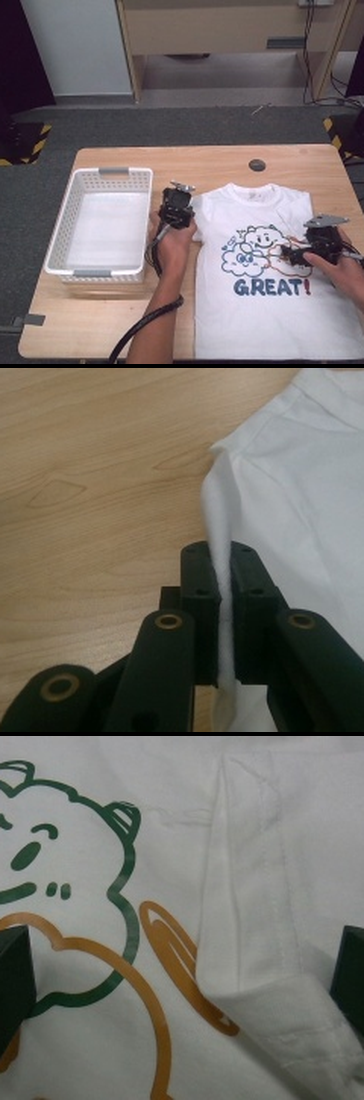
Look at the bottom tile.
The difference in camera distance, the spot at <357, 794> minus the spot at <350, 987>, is 6 centimetres.
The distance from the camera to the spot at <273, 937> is 10 centimetres.
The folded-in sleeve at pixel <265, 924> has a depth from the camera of 10 centimetres.
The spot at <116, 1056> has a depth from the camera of 9 centimetres.
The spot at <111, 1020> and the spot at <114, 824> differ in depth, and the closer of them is the spot at <111, 1020>.
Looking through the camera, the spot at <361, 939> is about 8 centimetres away.
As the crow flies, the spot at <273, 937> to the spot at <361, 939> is 2 centimetres.
